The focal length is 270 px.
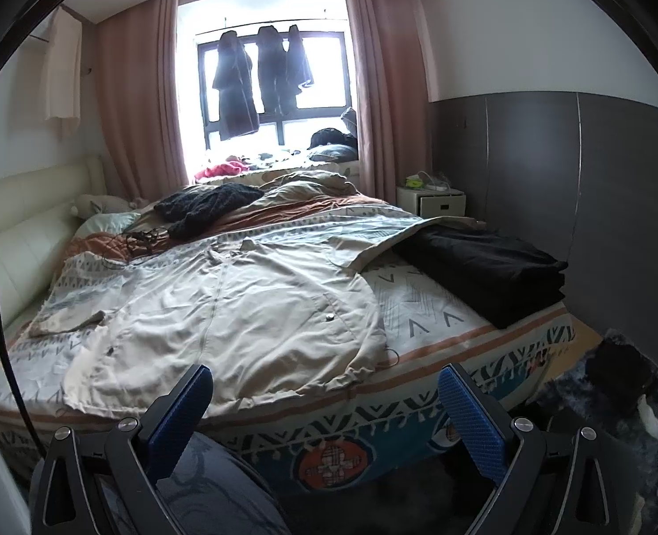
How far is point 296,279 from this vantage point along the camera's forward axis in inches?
25.09

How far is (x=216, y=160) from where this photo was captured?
2.317 metres

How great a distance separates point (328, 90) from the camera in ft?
8.115

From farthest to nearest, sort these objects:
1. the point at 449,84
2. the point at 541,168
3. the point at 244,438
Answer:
the point at 449,84
the point at 541,168
the point at 244,438

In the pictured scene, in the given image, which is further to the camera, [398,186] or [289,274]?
[398,186]

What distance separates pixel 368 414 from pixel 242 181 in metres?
1.821

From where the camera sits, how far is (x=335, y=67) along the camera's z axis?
237.2 cm

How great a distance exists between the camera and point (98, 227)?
1.032m

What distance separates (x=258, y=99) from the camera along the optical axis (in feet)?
6.795

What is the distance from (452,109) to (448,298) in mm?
1830

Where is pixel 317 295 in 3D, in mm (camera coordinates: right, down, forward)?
(-24, 57, 552)

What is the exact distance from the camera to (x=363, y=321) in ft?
1.489

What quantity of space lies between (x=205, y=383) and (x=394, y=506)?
672 millimetres

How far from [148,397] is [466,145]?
211.9 centimetres

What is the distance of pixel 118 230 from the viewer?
1.073 meters

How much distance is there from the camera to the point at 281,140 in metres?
2.573

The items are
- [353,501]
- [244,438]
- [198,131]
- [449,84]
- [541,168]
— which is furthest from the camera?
[198,131]

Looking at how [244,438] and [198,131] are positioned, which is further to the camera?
[198,131]

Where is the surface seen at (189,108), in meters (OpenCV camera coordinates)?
(-1.305, -1.548, 2.042)

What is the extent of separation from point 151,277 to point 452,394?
3.081 feet

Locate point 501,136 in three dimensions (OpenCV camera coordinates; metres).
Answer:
(1.069, -0.841, 1.318)

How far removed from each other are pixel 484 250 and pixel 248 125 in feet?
6.931

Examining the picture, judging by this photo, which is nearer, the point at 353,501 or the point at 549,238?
the point at 353,501
